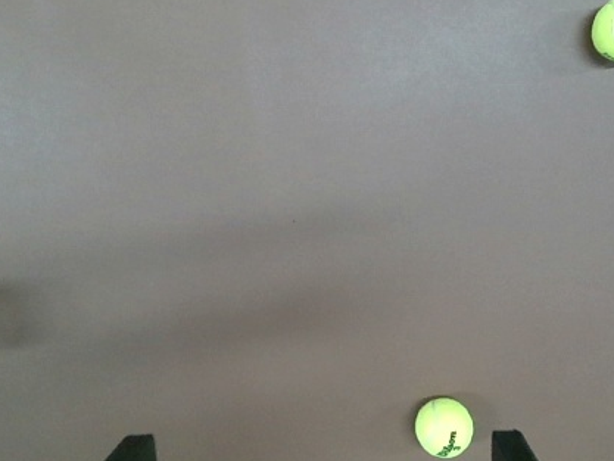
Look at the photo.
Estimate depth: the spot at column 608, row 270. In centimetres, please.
63.4 cm

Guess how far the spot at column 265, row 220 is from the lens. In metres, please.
0.670 m

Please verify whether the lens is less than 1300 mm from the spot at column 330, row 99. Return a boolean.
true

